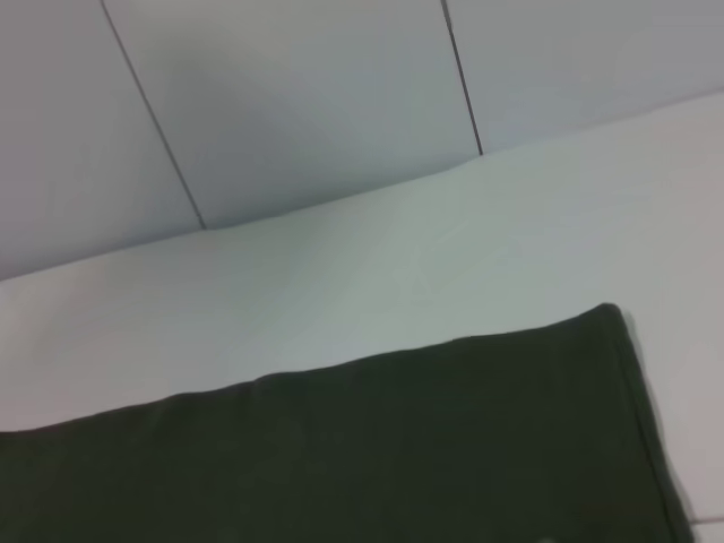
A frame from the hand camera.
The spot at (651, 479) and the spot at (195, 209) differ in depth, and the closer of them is the spot at (651, 479).
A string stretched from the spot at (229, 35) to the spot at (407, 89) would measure 9 inches.
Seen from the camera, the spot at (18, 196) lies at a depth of 39 inches.
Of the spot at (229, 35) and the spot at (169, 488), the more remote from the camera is the spot at (229, 35).
